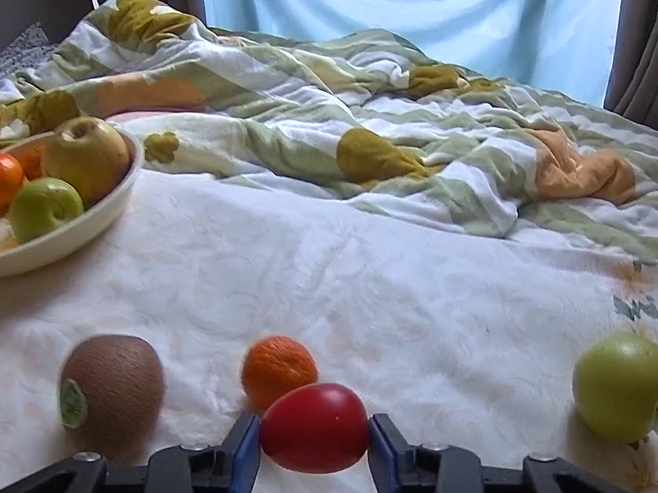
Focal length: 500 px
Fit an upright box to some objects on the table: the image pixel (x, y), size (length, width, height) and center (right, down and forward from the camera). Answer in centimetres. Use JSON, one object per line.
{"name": "brown kiwi", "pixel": [111, 387], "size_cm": [5.0, 4.4, 3.9], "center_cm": [-9.6, 7.0, 20.1]}

